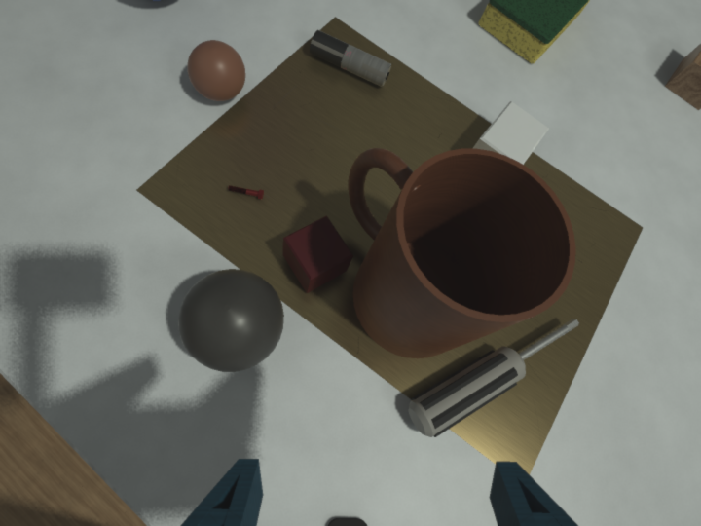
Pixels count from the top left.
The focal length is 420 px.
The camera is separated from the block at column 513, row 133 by 31cm.
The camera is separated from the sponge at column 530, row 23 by 36cm.
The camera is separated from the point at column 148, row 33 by 33cm.
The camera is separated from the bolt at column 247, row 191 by 29cm.
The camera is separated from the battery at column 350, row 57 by 33cm.
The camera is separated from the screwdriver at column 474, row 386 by 25cm.
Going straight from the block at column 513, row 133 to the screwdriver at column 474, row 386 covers 19cm.
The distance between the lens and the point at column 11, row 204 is 27cm.
